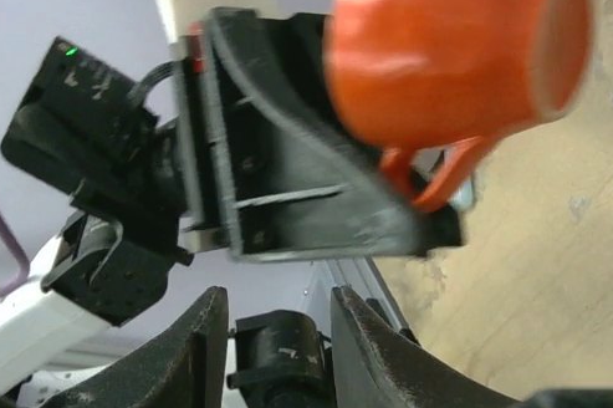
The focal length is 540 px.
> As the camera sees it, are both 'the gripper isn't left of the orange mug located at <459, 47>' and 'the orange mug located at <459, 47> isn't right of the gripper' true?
no
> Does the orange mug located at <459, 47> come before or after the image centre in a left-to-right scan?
after
